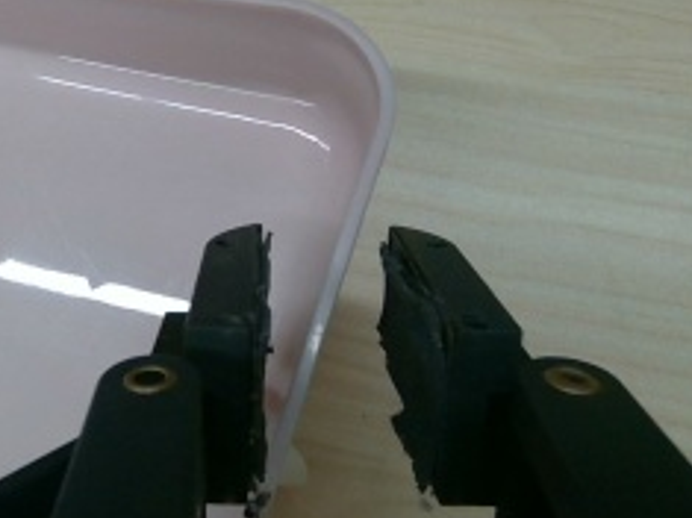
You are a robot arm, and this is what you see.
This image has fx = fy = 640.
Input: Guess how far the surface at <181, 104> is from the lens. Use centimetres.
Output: 17.7 centimetres
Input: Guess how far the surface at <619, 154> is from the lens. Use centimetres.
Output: 21.2 centimetres
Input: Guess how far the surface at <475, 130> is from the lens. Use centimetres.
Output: 21.8 centimetres
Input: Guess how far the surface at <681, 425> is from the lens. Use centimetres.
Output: 19.0 centimetres
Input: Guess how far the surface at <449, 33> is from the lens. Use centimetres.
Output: 22.8 centimetres
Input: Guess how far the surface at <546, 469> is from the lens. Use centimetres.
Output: 6.4 centimetres
